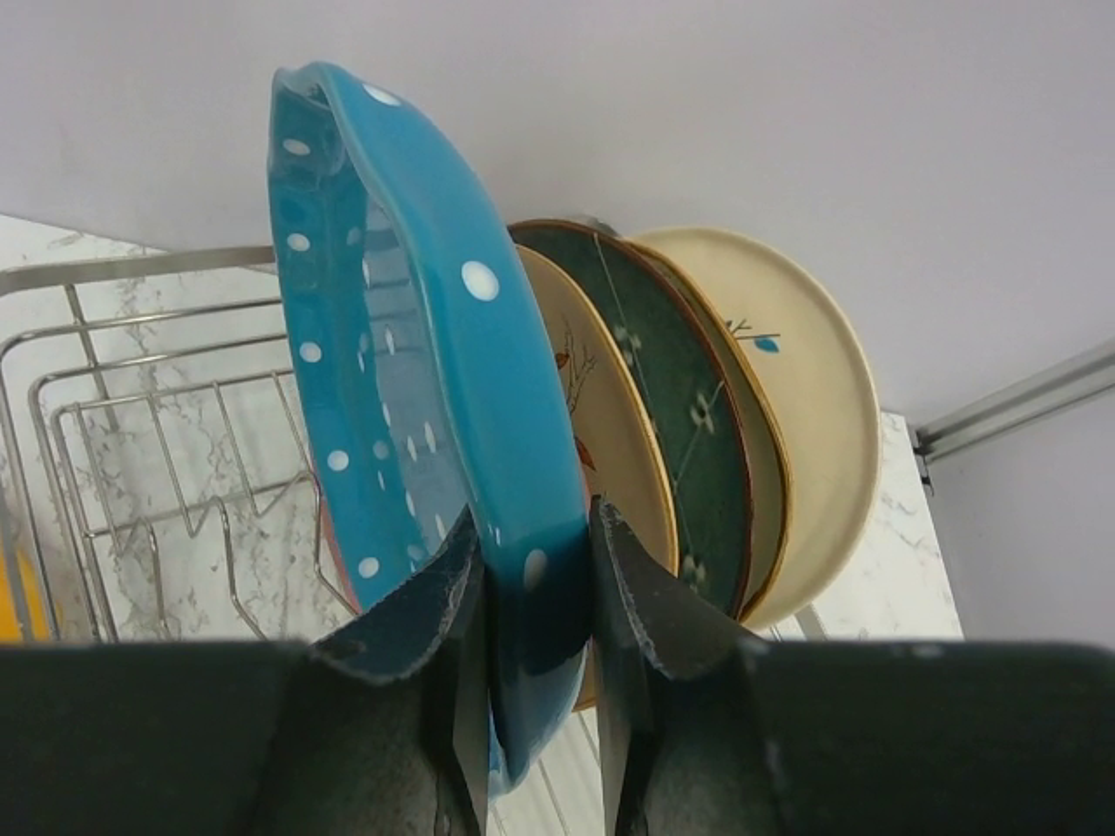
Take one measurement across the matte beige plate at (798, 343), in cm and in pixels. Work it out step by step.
True span: about 16.3 cm
Opposite edges: (728, 231), (832, 577)
Span in the image = sqrt((832 - 728)^2 + (577 - 231)^2) = 361 px
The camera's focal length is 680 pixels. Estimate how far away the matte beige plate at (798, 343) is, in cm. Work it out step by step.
Depth = focal length * true span / span in the image = 680 * 16.3 / 361 = 30.7 cm
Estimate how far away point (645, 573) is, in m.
0.100
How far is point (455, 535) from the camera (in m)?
0.119
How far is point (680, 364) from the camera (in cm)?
23.5
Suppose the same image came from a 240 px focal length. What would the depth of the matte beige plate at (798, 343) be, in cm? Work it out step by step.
Depth = focal length * true span / span in the image = 240 * 16.3 / 361 = 10.8 cm
